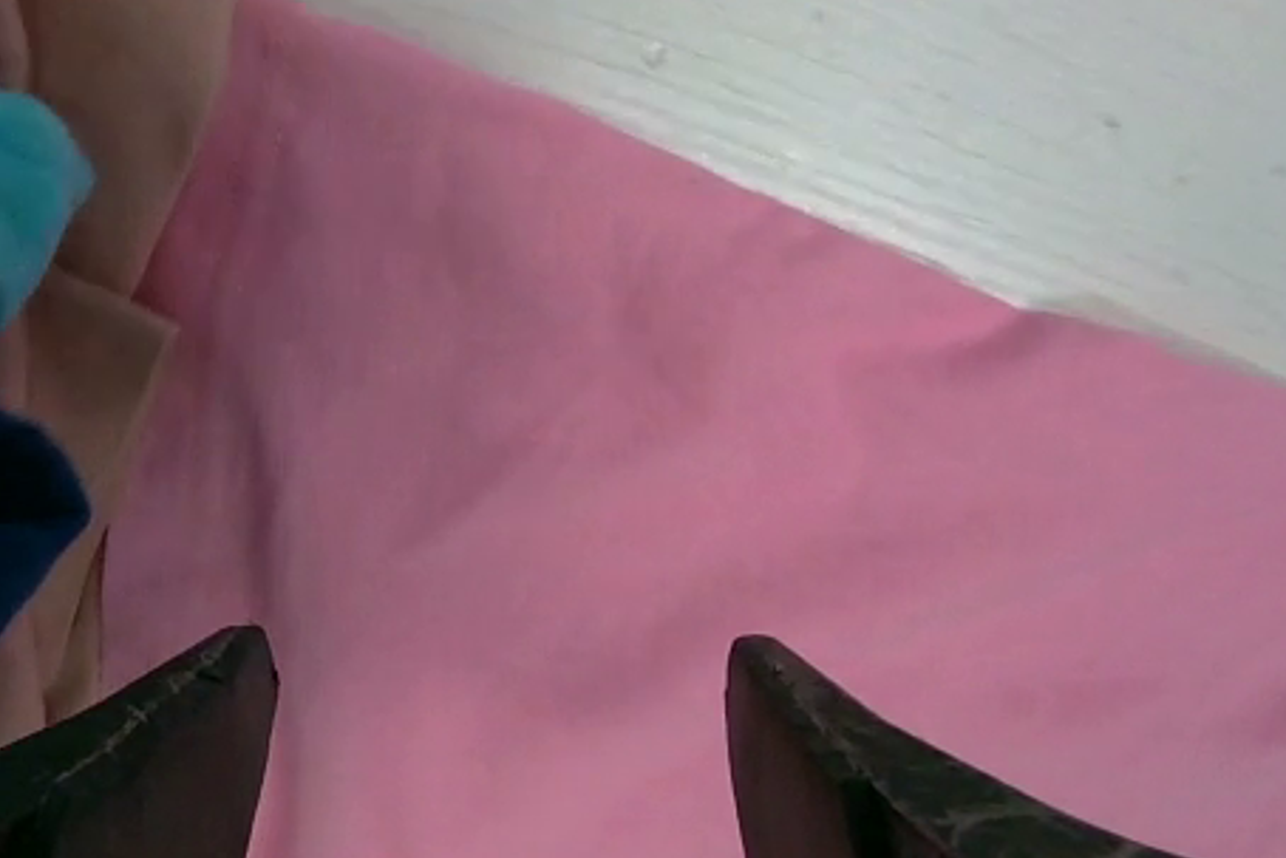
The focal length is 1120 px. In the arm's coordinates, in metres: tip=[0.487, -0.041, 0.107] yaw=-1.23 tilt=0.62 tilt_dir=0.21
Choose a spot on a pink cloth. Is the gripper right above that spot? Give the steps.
Pink cloth: at (533, 412)
Going straight down, the gripper lands at: (475, 506)
Gap right in the image ≈ 0.012 m
Gap up in the image ≈ 0.020 m
Image right, in the arm's axes = (cos(yaw), sin(yaw)) = (cos(-1.23), sin(-1.23)) = (0.334, -0.942)
Image up, in the arm's axes = (-sin(yaw), cos(yaw)) = (0.942, 0.334)
Move = gap right × image right + gap up × image up = 0.012 × (0.334, -0.942) + 0.020 × (0.942, 0.334) = (0.023, -0.005) m
Goal = tip + move = (0.487, -0.041) + (0.023, -0.005) = (0.510, -0.046) m
Distance to move = √(0.023² + (-0.005)²) = 0.024 m
Lined up (within 0.02 m)? 0.024 ≥ 0.02, so no
